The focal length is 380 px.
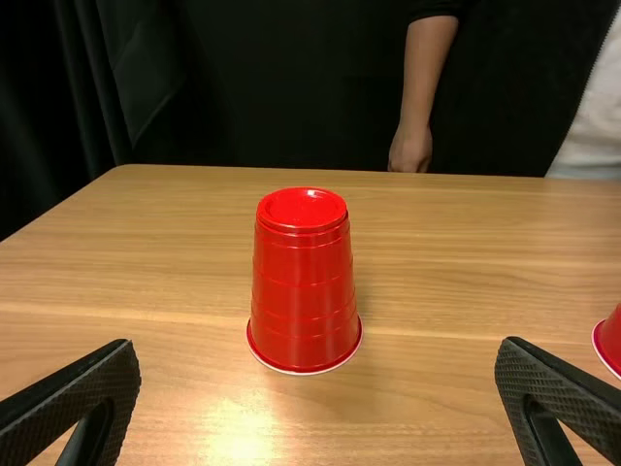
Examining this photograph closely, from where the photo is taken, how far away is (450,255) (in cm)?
40.5

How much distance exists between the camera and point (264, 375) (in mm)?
273

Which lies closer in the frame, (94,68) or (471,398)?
(471,398)

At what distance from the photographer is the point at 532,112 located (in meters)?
0.596

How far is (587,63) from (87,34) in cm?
77.1

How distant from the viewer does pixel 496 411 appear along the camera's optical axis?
24.8cm

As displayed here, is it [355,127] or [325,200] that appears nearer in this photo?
[325,200]

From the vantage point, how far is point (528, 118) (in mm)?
602

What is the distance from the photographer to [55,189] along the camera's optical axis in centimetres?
71.6

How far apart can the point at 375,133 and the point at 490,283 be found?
1.422 feet

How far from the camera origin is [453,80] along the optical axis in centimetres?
62.2

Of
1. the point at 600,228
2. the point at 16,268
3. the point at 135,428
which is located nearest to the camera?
the point at 135,428

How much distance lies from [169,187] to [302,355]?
38.9cm

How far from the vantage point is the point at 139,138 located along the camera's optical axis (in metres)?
0.689

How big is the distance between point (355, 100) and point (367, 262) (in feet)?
1.329

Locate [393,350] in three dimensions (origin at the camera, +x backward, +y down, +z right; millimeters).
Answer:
(-292, 92, 61)

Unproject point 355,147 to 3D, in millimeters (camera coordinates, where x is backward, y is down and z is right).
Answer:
(-736, -163, 81)

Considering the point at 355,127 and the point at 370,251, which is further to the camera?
the point at 355,127

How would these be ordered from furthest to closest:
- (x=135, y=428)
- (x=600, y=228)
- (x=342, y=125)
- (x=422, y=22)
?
1. (x=342, y=125)
2. (x=422, y=22)
3. (x=600, y=228)
4. (x=135, y=428)

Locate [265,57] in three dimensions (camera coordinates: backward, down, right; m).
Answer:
(-0.659, -0.303, -0.084)

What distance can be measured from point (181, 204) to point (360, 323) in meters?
0.314

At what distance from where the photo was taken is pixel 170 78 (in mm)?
646

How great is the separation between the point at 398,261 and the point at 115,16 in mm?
580
